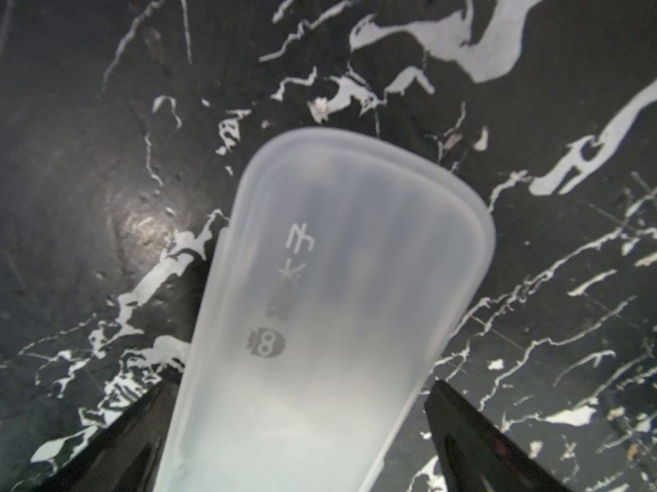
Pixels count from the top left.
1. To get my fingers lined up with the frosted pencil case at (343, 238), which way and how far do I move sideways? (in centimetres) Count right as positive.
+1.3
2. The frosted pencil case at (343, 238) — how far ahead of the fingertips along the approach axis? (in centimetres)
1.5
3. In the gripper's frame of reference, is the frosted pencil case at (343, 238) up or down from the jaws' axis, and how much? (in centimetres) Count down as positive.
-4.9
